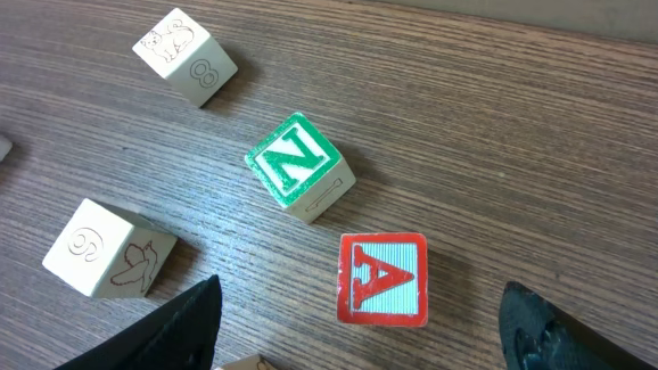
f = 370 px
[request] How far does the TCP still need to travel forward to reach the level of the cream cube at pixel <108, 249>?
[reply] About 4.4 cm.
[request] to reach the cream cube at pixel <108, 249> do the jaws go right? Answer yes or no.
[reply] No.
